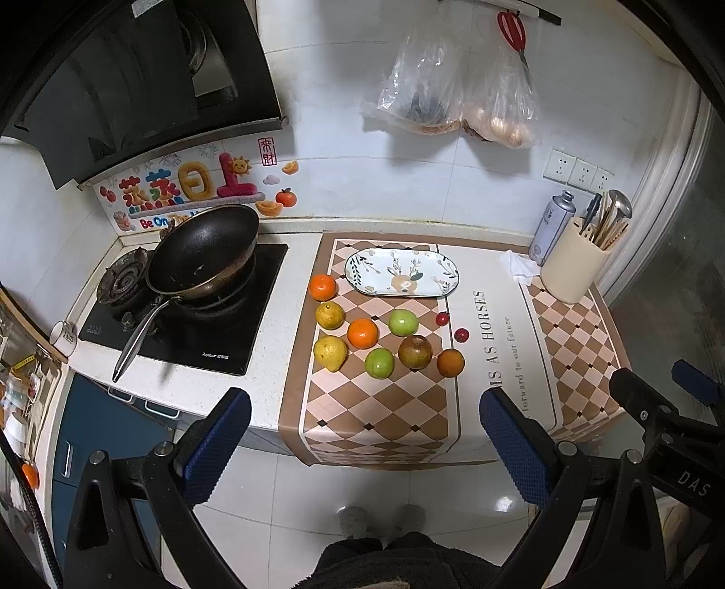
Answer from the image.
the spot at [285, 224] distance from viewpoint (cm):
76.5
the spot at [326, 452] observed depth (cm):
50.5
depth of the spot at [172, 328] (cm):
56.9
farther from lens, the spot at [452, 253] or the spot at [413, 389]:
spot at [452, 253]
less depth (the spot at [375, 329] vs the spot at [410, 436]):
spot at [410, 436]
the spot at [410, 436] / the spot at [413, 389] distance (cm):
9.0
